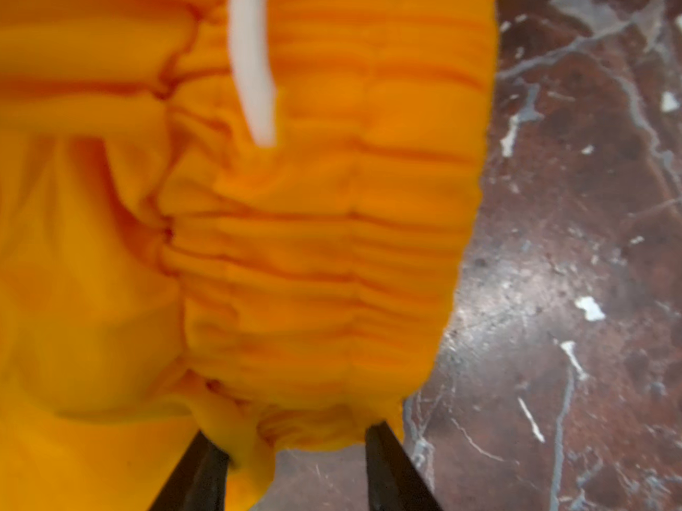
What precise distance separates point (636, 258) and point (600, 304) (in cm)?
1.4

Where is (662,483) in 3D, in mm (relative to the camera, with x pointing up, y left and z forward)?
(-63, -94, 120)

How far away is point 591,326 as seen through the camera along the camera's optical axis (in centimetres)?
10.9

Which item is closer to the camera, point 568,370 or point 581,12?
point 581,12

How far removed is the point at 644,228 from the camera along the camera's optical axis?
0.338 ft

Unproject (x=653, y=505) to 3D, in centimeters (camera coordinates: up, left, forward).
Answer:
(-7.0, -9.3, 12.1)

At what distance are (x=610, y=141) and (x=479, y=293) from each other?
0.05 m

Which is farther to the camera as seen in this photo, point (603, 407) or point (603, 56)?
point (603, 407)

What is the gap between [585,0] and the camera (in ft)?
0.30

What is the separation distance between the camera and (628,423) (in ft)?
0.38

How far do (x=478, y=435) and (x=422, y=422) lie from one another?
0.02m

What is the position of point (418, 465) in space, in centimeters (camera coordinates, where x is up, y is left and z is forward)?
(-6.4, -2.4, 12.1)

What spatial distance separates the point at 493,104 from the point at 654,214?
0.05 metres

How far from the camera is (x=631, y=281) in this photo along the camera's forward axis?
0.349ft

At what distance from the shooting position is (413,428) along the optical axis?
0.387ft

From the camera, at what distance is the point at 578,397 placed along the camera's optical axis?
114 millimetres

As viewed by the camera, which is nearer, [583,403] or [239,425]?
[239,425]

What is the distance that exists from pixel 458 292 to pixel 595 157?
48mm

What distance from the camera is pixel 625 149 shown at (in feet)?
0.32

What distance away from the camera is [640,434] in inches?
4.58

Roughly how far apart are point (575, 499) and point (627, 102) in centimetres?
11.0
